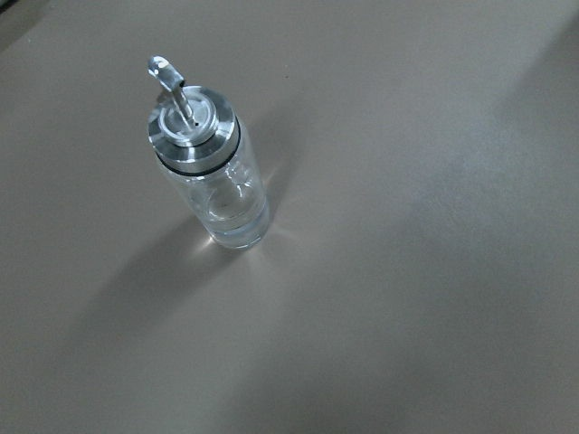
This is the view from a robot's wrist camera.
How far is the spot at pixel column 543, row 308 from me, looking through this camera? Use a full sentence. The z-distance from the camera to the spot at pixel column 543, row 308 is 355 mm.
Please tell me the depth of the spot at pixel column 148, row 323 as seen from the camera. Use a full sentence. The distance between the camera and the spot at pixel column 148, row 323 comes out to 368 mm.
Range to the spot at pixel column 101, row 253? Use a full sentence. The spot at pixel column 101, row 253 is at a depth of 390 mm.
How much farther into the scene does the spot at pixel column 244, row 81 lie than the spot at pixel column 489, row 361? Use a full sentence. The difference in camera distance, the spot at pixel column 244, row 81 minus the spot at pixel column 489, row 361, is 97 mm.
